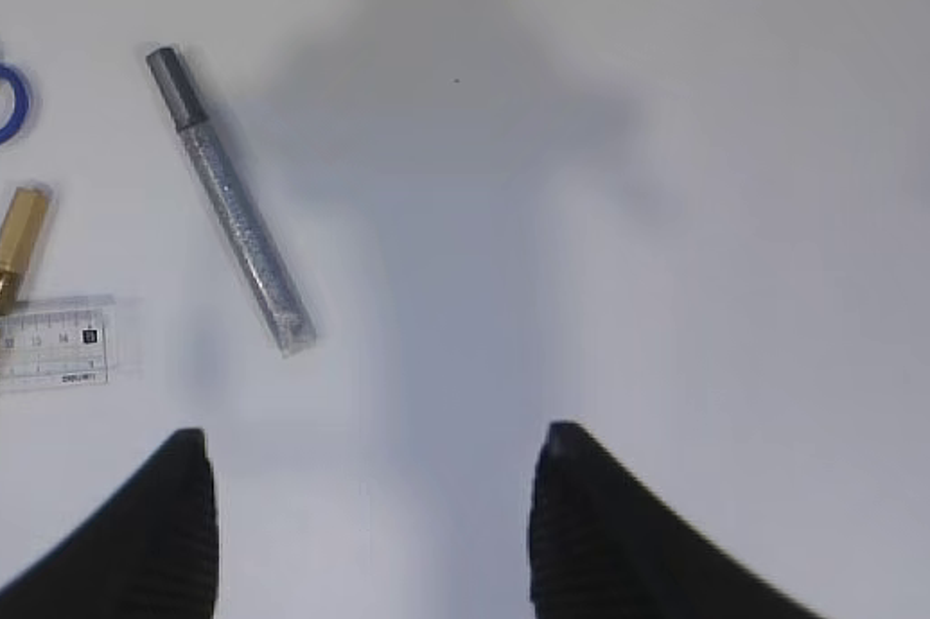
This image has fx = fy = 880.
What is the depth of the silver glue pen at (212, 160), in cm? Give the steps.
Actual size ≈ 12.9 cm
Edge pixels: (160, 48), (301, 348)
Size in the image = √((301 − 160)² + (348 − 48)²) = 331 px
Distance from the camera = focal length × actual size ÷ size in the image = 880 × 12.9 ÷ 331 = 34.3 cm
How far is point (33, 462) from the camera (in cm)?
34.9
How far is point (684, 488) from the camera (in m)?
0.350
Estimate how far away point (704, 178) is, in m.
0.354
